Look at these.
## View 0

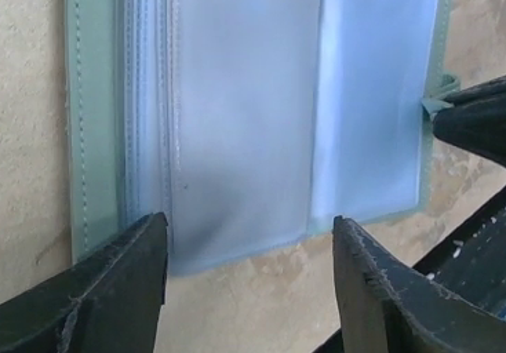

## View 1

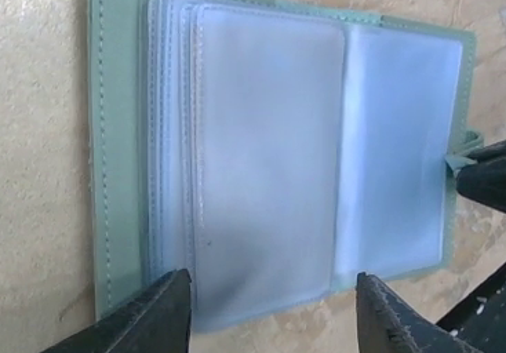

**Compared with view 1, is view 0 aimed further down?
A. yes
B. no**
A

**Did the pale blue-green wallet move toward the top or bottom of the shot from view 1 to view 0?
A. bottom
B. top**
B

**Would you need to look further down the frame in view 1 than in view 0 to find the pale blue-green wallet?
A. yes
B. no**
A

